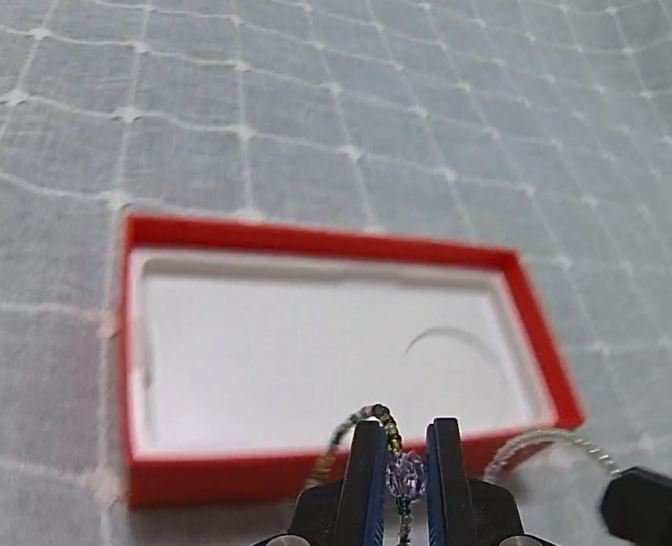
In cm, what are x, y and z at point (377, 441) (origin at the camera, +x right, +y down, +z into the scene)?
(0.8, 3.4, 11.0)

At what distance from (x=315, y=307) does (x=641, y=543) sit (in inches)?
6.01

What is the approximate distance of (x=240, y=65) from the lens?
0.38 metres

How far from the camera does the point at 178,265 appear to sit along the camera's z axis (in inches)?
8.50

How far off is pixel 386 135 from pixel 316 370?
0.749ft

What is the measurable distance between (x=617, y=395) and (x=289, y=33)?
0.37 m

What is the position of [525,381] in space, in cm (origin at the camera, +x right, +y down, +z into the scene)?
(8.5, 5.0, 24.4)

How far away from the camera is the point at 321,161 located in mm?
350

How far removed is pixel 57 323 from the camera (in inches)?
8.77

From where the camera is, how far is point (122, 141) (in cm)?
29.9

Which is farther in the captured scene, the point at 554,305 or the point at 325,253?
the point at 554,305

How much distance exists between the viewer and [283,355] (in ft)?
0.71

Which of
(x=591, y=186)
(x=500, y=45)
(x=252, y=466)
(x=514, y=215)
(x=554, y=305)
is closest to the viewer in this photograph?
(x=252, y=466)

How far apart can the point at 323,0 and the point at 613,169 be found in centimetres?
32.5

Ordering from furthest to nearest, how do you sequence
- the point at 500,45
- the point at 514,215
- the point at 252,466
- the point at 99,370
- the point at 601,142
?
the point at 500,45, the point at 601,142, the point at 514,215, the point at 99,370, the point at 252,466

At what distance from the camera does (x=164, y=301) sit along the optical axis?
20.9 centimetres

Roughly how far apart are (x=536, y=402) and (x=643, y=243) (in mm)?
270

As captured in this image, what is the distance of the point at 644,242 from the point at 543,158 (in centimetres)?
11.5

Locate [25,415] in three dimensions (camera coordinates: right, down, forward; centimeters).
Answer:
(-12.3, 5.4, 19.5)

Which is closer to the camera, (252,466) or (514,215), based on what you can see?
(252,466)

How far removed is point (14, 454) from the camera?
18.4cm

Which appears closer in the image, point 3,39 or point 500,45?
point 3,39

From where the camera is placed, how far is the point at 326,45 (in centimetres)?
45.2
